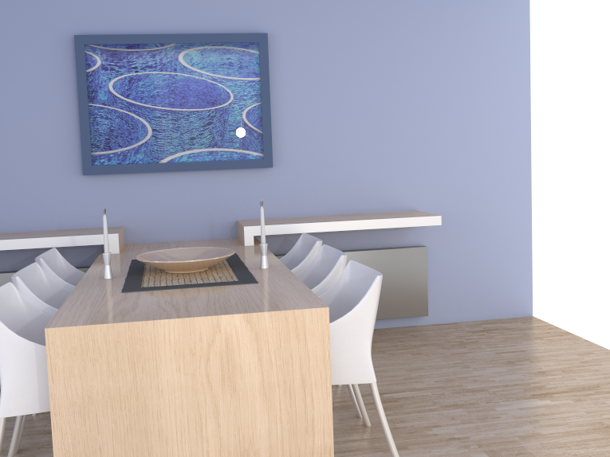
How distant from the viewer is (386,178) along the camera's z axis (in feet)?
16.5

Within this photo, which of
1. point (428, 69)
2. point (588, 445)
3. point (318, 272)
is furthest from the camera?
point (428, 69)

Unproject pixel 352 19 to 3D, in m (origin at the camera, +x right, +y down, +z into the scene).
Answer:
(0.33, -1.45, 4.87)

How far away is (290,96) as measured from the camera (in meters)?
4.84

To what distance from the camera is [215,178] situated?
480 cm

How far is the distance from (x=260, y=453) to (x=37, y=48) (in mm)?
3159

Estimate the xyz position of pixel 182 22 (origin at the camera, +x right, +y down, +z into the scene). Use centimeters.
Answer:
(-82, -137, 466)

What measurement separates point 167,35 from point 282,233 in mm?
1508

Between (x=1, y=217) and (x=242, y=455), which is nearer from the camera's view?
(x=242, y=455)

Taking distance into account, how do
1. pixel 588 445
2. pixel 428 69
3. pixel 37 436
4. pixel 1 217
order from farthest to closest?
pixel 428 69 → pixel 1 217 → pixel 37 436 → pixel 588 445

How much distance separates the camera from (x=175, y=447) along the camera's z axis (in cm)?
255

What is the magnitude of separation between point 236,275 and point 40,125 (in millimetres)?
2054

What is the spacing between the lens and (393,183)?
16.5 ft

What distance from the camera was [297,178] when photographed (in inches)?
193

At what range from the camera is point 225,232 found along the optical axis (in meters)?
4.85

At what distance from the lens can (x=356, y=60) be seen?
4905 mm

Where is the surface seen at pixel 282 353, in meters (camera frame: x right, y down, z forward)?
(-0.08, 0.46, 2.59)

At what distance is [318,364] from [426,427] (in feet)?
3.11

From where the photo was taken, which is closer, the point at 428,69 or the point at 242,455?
the point at 242,455

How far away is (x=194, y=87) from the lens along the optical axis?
465 centimetres

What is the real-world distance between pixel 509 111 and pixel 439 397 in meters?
2.40

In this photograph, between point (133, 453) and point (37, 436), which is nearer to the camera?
point (133, 453)

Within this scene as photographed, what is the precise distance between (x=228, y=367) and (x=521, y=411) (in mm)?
1647
